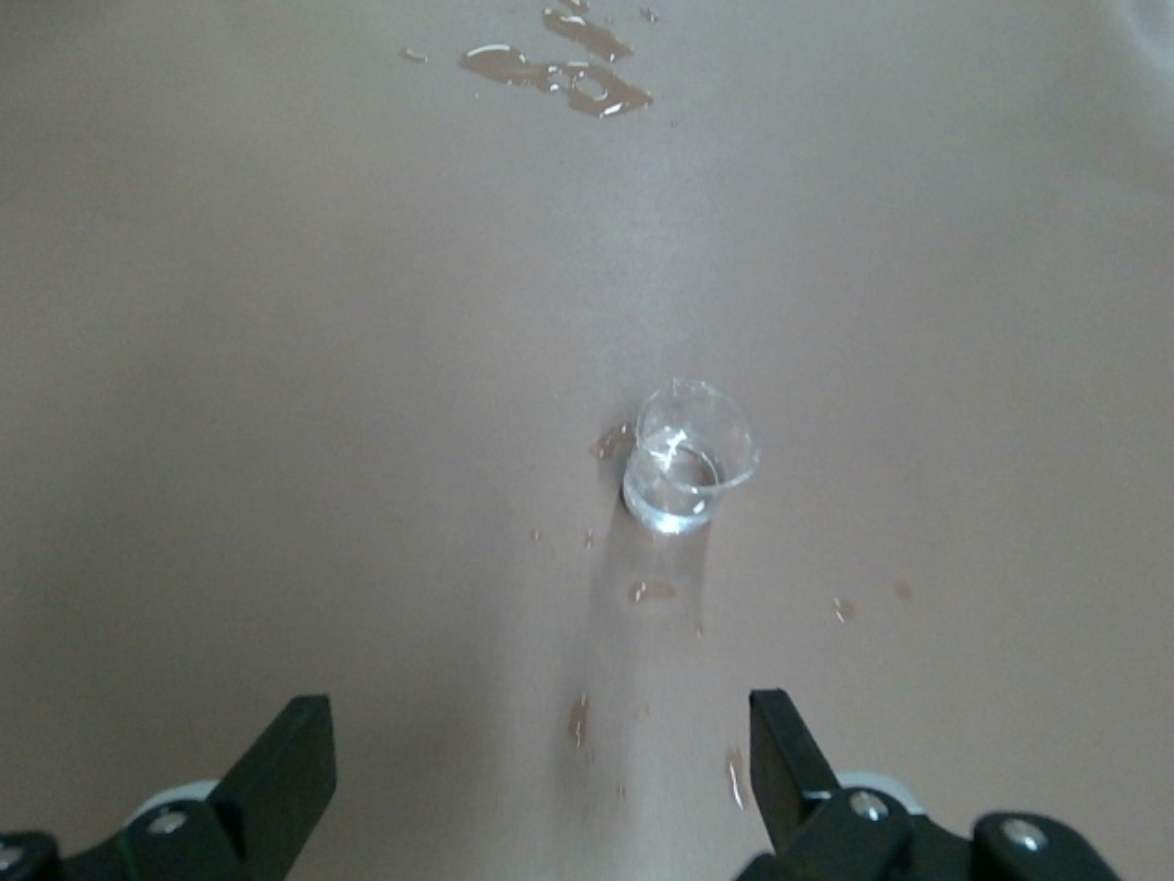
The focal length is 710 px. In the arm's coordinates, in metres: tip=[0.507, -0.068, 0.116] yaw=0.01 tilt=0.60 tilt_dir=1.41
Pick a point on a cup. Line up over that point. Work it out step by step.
Cup: at (694, 450)
Where the gripper would land: (527, 742)
Offset right in the picture ≈ 0.076 m
Offset up in the picture ≈ 0.129 m
Picture right, in the arm's axes = (cos(yaw), sin(yaw)) = (cos(0.01), sin(0.01)) = (1.000, 0.010)
Picture up, in the arm's axes = (-sin(yaw), cos(yaw)) = (-0.010, 1.000)
Move = offset right × picture right + offset up × picture up = 0.076 × (1.000, 0.010) + 0.129 × (-0.010, 1.000) = (0.075, 0.130) m
New position = tip + move = (0.507, -0.068) + (0.075, 0.130) = (0.582, 0.062) m
Distance to move = √(0.075² + 0.130²) = 0.150 m
Lined up before moving (within 0.02 m)? 0.150 ≥ 0.02, so no
